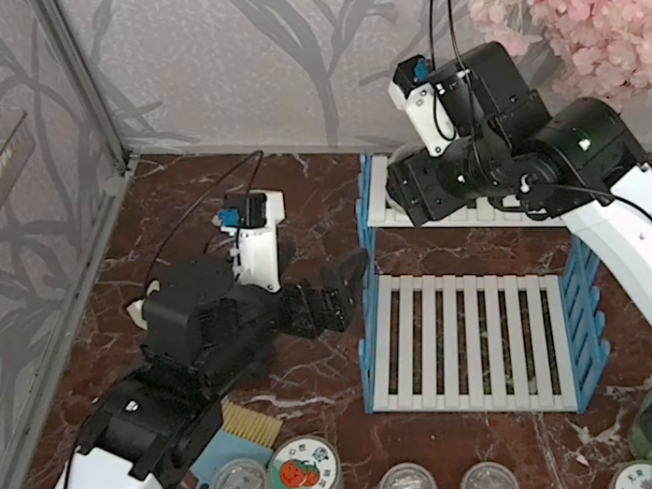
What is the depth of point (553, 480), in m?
0.868
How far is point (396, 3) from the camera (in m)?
1.046
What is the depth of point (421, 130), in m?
0.647
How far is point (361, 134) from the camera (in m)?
1.244
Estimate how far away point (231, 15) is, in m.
1.060
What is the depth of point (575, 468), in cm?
87.7
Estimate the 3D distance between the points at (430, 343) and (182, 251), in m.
0.430
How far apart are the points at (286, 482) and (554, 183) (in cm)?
49.8
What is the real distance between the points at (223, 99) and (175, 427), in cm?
78.1
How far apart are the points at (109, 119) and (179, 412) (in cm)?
82.3
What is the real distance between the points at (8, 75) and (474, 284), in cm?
72.6
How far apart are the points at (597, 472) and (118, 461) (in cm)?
60.5
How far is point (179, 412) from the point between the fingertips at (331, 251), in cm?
24.6
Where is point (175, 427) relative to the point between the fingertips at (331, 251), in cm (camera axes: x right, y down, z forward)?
-8.9, 11.8, -21.1
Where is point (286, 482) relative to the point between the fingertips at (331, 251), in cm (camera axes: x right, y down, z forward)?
-5.8, 26.4, 5.7
